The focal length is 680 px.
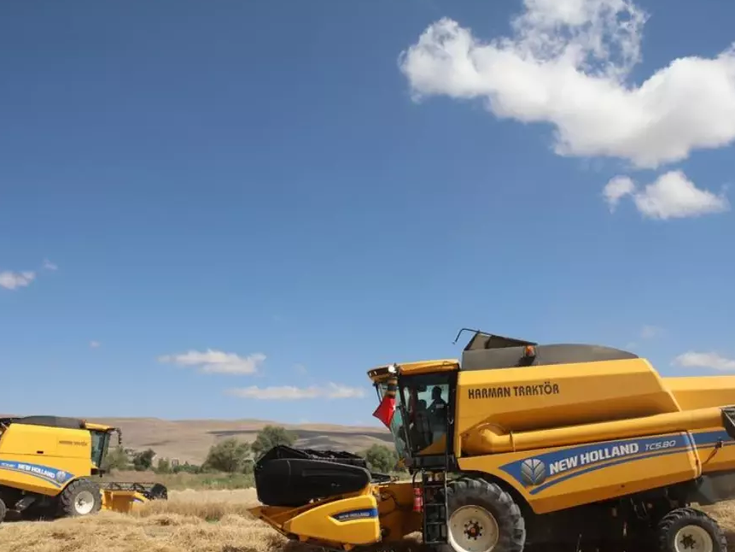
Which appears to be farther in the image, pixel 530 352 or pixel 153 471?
pixel 153 471

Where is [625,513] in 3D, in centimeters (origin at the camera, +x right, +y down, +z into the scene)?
(334, 308, 887)

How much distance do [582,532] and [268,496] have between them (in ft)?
13.6

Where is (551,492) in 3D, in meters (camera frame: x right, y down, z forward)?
(2.32, 2.72, 8.57)

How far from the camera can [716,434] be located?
8592 mm

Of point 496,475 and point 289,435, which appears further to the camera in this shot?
point 289,435

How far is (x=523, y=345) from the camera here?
961cm

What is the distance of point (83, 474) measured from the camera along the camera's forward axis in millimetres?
16929

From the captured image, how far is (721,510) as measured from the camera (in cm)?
1284

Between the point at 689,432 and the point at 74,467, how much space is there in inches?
562

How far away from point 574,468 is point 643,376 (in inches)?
59.3

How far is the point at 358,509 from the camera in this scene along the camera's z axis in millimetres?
8724

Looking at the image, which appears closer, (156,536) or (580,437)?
(580,437)

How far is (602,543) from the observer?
30.7 feet

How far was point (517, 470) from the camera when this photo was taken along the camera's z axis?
8662 millimetres

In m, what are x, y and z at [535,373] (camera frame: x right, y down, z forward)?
(2.22, 1.30, 9.00)

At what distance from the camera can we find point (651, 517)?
885 centimetres

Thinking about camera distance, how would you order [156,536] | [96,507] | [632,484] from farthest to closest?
[96,507] > [156,536] > [632,484]

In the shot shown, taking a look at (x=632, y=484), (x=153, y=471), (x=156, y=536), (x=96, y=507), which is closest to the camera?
(x=632, y=484)

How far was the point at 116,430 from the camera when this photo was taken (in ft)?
60.5

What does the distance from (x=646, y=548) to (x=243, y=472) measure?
43.8 meters

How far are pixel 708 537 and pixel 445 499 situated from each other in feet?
10.3

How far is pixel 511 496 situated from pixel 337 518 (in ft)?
7.34
